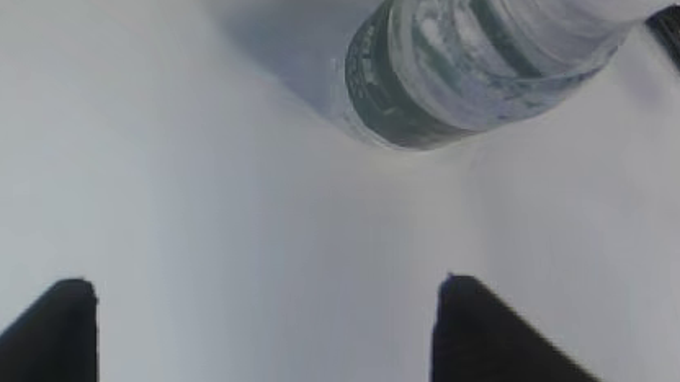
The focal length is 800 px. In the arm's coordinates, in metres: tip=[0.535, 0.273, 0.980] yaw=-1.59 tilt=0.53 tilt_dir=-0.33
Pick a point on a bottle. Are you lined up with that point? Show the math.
Bottle: at (530, 2)
Spot straight below the gripper: (172, 272)
Error right in the picture ≈ 0.075 m
Error up in the picture ≈ 0.071 m
Picture right, in the arm's axes = (cos(yaw), sin(yaw)) = (cos(-1.59), sin(-1.59)) = (-0.019, -1.000)
Picture up, in the arm's axes = (-sin(yaw), cos(yaw)) = (1.000, -0.019)
Move = error right * picture right + error up * picture up = 0.075 * (-0.019, -1.000) + 0.071 * (1.000, -0.019) = (0.070, -0.076) m
Goal = tip + move = (0.535, 0.273) + (0.070, -0.076) = (0.605, 0.197) m
Length of the move = sqrt(0.070^2 + (-0.076)^2) = 0.103 m
Lined up (within 0.02 m)? 0.103 >= 0.02, so no
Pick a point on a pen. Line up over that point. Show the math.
Pen: at (671, 23)
Spot straight below the gripper: (172, 272)
Error right in the picture ≈ 0.218 m
Error up in the picture ≈ 0.109 m
Picture right, in the arm's axes = (cos(yaw), sin(yaw)) = (cos(-1.59), sin(-1.59)) = (-0.019, -1.000)
Picture up, in the arm's axes = (-sin(yaw), cos(yaw)) = (1.000, -0.019)
Move = error right * picture right + error up * picture up = 0.218 * (-0.019, -1.000) + 0.109 * (1.000, -0.019) = (0.105, -0.220) m
Goal = tip + move = (0.535, 0.273) + (0.105, -0.220) = (0.640, 0.053) m
Length of the move = sqrt(0.105^2 + (-0.220)^2) = 0.244 m
Already lined up (within 0.02 m)? 0.244 >= 0.02, so no
